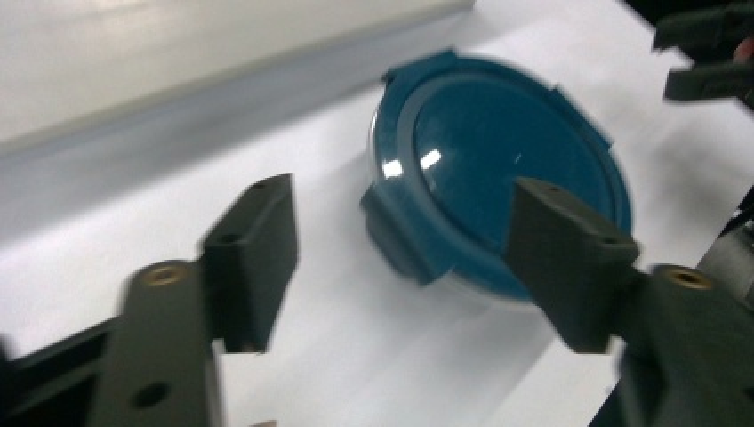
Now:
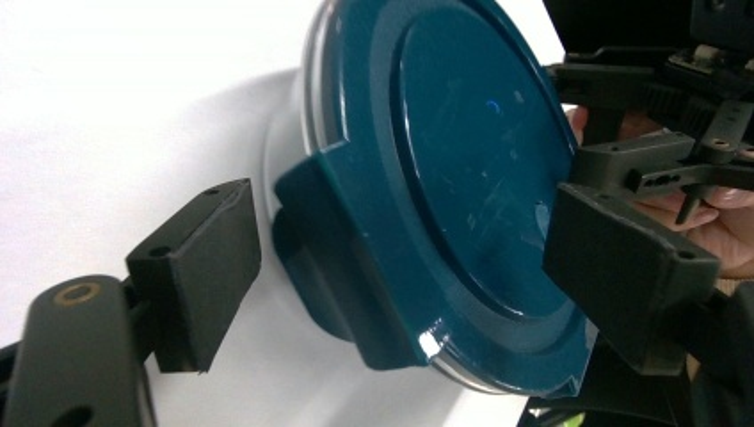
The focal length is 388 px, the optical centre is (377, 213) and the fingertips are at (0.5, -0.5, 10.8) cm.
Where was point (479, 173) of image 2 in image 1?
[489, 182]
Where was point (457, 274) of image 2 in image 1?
[473, 242]
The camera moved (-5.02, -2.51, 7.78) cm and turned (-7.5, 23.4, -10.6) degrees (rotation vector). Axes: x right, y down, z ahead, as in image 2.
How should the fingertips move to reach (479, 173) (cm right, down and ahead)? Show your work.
Match in image 1: (489, 182)
Lens distortion: small
Corrected for the turn = (489, 182) rotated by (7.5, -23.4, 10.6) degrees = (337, 138)
Parallax in x = 337 - 479 = -142 px
Pixels from centre = 337 - 377 = -40 px
Depth = (focal length * move right - pixels from centre * move ahead) / parallax = (388 * (-5.02) - (-40) * 7.78) / (-142) = (-1947.76 - (-311.2)) / (-142) = -1636.56 / (-142) = 11.5 cm
Right of the camera = (x - centre x) * depth / focal length = (479 - 377) * 11.5 / 388 = 3.0 cm
Down from the camera = (y - centre y) * depth / focal length = (173 - 213) * 11.5 / 388 = -1.2 cm
Offset = (right, down, depth) - fingertips = (3.0, -1.2, 11.5) - (0.5, -0.5, 10.8) = (2.5, -0.7, 0.7) cm
Between the fingers? maybe
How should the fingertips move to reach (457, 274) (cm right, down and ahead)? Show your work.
Match in image 1: (473, 242)
Lens distortion: small
Corrected for the turn = (473, 242) rotated by (7.5, -23.4, 10.6) degrees = (311, 193)
Parallax in x = 311 - 457 = -146 px
Pixels from centre = 311 - 377 = -66 px
Depth = (focal length * move right - pixels from centre * move ahead) / parallax = (388 * (-5.02) - (-66) * 7.78) / (-146) = (-1947.76 - (-513.48)) / (-146) = -1434.28 / (-146) = 9.8 cm
Right of the camera = (x - centre x) * depth / focal length = (457 - 377) * 9.8 / 388 = 2.0 cm
Down from the camera = (y - centre y) * depth / focal length = (274 - 213) * 9.8 / 388 = 1.5 cm
Offset = (right, down, depth) - fingertips = (2.0, 1.5, 9.8) - (0.5, -0.5, 10.8) = (1.5, 2.0, -1.0) cm
Between the fingers? maybe
